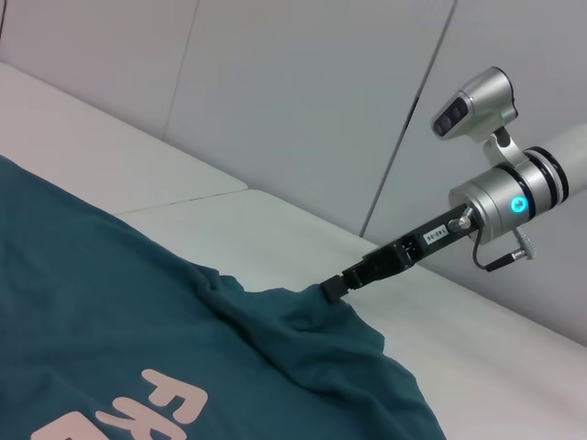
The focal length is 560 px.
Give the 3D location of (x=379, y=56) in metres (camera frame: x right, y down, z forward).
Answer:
(0.129, -0.235, 0.787)

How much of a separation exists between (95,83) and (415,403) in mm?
816

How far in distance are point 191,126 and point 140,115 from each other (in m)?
0.105

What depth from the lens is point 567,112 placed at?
27.71 inches

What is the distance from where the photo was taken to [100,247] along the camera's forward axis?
0.511 m

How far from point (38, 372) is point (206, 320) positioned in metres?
0.141

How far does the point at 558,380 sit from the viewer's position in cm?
59.6

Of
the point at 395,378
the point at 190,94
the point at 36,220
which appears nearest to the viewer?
the point at 395,378

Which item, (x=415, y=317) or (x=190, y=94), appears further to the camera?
(x=190, y=94)

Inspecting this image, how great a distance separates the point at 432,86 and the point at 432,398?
1.472 feet

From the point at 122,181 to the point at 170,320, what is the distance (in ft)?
1.055

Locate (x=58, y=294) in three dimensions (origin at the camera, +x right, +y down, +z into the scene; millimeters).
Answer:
(-170, 53, 419)

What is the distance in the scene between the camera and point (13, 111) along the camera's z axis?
0.811m

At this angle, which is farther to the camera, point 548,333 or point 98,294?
point 548,333

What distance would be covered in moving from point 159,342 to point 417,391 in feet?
0.665

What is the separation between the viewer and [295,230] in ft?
2.501

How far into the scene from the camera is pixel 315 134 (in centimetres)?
84.5

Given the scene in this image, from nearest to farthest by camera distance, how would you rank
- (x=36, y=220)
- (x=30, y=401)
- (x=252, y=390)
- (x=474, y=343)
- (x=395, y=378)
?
(x=30, y=401) → (x=252, y=390) → (x=395, y=378) → (x=36, y=220) → (x=474, y=343)

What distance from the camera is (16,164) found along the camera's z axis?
609mm

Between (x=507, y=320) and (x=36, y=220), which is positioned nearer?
(x=36, y=220)

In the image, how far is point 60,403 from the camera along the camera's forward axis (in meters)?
0.320

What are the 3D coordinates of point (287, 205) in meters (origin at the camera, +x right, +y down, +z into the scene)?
(0.000, -0.028, 0.863)

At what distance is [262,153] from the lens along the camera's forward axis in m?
0.887
